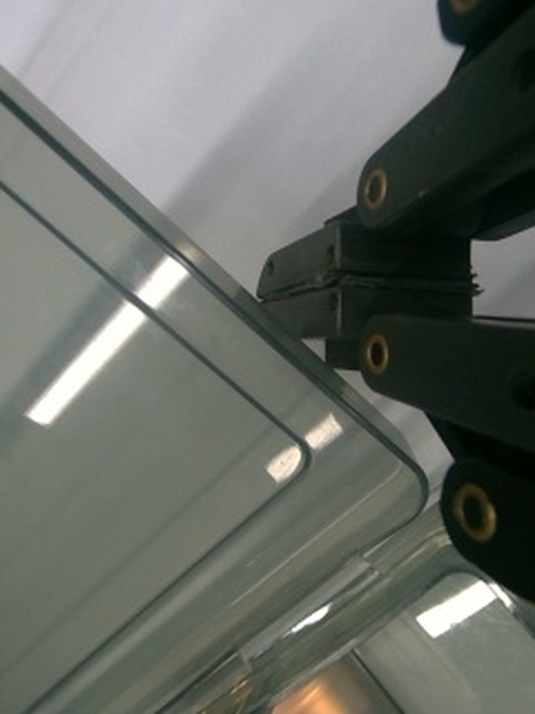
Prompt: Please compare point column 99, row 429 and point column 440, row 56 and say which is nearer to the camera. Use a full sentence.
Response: For point column 99, row 429 versus point column 440, row 56, closer to the camera is point column 440, row 56.

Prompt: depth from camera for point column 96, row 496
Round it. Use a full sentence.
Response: The distance from the camera to point column 96, row 496 is 14 centimetres.

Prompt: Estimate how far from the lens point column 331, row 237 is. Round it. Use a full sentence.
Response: Point column 331, row 237 appears at a camera distance of 8 centimetres.

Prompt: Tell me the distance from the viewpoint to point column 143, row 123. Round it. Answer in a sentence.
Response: The distance between the camera and point column 143, row 123 comes out to 14 centimetres.

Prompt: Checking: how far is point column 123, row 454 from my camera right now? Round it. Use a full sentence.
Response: In camera coordinates, point column 123, row 454 has a depth of 13 centimetres.

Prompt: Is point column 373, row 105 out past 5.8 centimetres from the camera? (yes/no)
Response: Yes

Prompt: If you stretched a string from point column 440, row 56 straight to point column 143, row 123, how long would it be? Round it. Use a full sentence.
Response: The real-world distance between point column 440, row 56 and point column 143, row 123 is approximately 8 centimetres.

